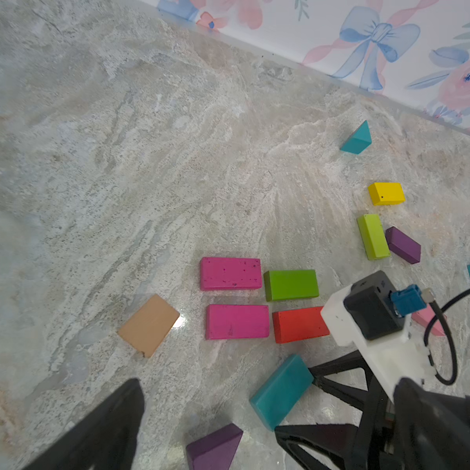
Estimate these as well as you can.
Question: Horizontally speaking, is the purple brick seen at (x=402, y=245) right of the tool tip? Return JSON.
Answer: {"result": true}

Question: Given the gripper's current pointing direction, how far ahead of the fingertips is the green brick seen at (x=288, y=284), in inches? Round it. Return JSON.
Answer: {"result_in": 7}

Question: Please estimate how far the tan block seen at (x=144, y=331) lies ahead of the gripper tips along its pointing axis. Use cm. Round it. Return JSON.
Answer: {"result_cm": 8}

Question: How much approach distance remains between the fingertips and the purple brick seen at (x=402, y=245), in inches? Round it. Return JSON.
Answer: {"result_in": 11}

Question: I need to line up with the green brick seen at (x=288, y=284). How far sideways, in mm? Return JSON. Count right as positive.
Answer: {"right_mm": 19}

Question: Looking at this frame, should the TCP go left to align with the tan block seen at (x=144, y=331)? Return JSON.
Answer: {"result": true}

